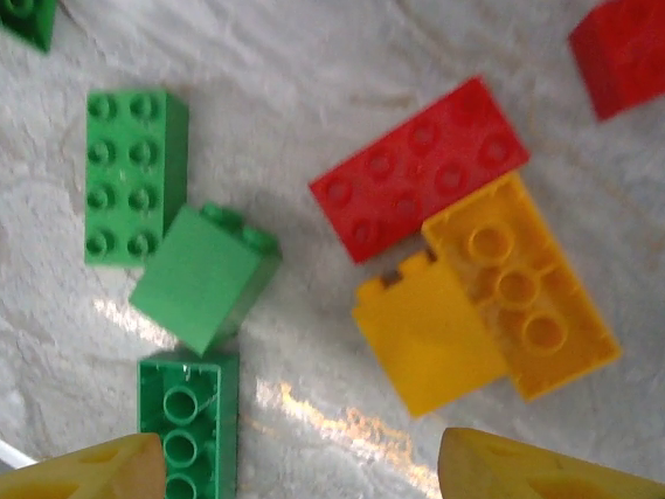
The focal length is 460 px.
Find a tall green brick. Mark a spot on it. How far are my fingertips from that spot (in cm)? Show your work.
Where the fingertips would meet: pixel (302, 453), depth ≈ 9.3 cm
Tall green brick: pixel (214, 263), depth ≈ 14.6 cm
Ahead = object depth - fingertip depth = 14.6 - 9.3 = 5.3 cm
Right of the fingertips ≈ -2.8 cm
Down from the fingertips ≈ -4.1 cm
Distance = sqrt(ahead^2 + right^2 + down^2) = sqrt(5.3^2 + (-2.8)^2 + (-4.1)^2) = 7.3 cm
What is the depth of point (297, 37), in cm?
16.9
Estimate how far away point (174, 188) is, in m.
0.17
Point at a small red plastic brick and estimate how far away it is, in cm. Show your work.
Position in the image: (461, 143)
Edge pixels: (333, 225), (503, 117)
Size in pixels = sqrt((503 - 333)^2 + (225 - 117)^2) = 201 px
Physical size ≈ 6.2 cm
Depth = focal length * physical size / size in pixels = 460 * 6.2 / 201 = 14.2 cm
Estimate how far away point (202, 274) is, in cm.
14.7
